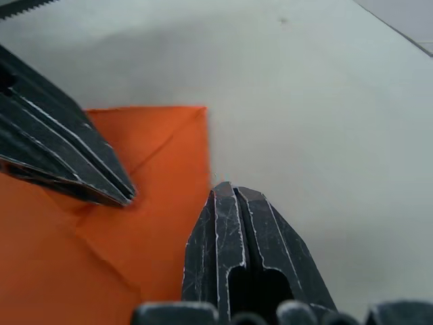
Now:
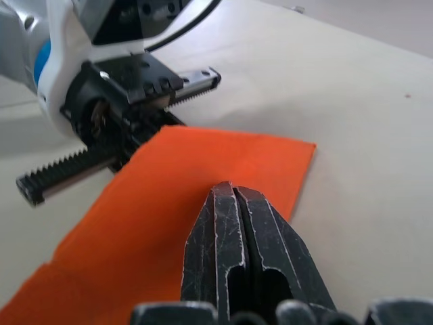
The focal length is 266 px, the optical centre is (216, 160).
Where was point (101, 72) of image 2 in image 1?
out of view
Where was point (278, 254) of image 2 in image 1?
on the gripper
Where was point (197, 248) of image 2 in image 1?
on the gripper
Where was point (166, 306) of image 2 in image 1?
on the gripper
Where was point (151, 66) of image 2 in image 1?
out of view
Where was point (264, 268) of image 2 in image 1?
on the gripper
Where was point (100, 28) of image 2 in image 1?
out of view
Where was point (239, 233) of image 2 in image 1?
on the gripper
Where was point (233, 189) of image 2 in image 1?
on the gripper
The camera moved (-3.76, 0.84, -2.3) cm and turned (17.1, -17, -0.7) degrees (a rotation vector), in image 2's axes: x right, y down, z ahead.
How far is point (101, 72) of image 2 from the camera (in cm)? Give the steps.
Match in image 1: out of view, so can't triangulate
Depth ~ 13.3 cm
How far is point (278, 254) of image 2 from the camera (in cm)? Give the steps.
Match in image 1: it moves with the camera, so can't triangulate
Depth ~ 6.1 cm
